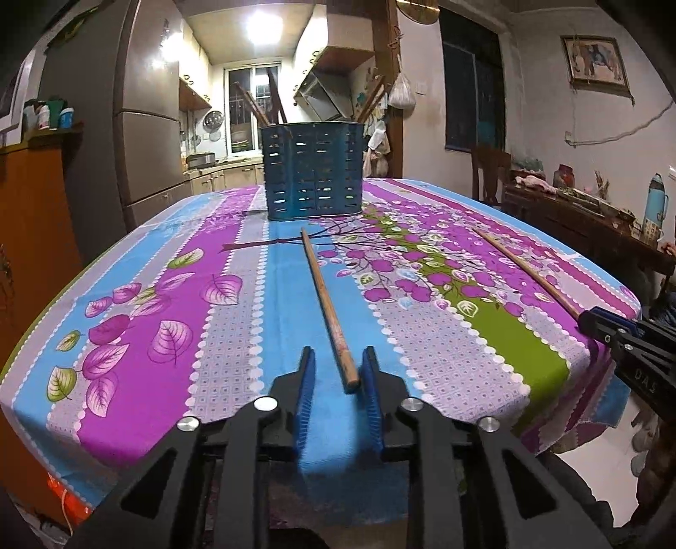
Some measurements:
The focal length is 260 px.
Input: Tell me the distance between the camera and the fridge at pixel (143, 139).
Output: 66.8cm
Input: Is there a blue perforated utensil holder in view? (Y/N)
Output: Y
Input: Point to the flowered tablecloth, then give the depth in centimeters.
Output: (127, 337), 14.5cm
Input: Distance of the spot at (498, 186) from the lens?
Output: 172.3cm
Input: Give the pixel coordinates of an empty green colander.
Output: The camera can't see the empty green colander from here.
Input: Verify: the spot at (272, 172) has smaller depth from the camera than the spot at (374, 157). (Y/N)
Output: Y
